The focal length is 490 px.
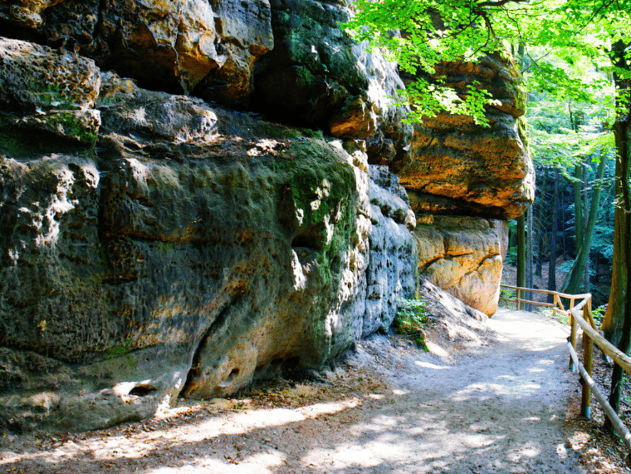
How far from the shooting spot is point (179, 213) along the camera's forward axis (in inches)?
227

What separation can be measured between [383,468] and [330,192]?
4.01 metres

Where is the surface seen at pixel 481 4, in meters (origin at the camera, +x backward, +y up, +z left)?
(-5.60, 2.80, -2.01)

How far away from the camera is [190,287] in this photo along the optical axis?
5851 millimetres

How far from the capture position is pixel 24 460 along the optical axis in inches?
167

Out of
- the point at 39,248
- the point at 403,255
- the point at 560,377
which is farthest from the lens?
the point at 403,255

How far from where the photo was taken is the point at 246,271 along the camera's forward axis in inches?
249

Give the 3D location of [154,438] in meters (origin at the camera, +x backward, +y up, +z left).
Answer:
(-4.94, -1.94, 1.53)

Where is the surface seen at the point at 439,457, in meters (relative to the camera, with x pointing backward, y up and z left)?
(-4.92, -2.25, -1.28)

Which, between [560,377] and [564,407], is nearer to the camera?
[564,407]

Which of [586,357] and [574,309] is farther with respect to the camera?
[574,309]

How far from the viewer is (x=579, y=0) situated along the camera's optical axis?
5.25 m

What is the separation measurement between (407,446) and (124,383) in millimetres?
3042

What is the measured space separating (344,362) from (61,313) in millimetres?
4612

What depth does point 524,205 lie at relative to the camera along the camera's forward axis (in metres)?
17.5

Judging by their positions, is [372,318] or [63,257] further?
[372,318]

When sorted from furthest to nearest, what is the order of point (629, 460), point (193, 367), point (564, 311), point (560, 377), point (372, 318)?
point (564, 311)
point (372, 318)
point (560, 377)
point (193, 367)
point (629, 460)

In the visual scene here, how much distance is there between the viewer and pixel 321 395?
22.6 feet

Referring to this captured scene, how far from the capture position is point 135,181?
5.50 meters

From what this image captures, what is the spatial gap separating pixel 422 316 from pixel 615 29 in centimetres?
714

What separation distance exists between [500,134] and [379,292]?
29.3 ft

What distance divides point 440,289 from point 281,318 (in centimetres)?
918

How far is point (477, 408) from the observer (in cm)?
662
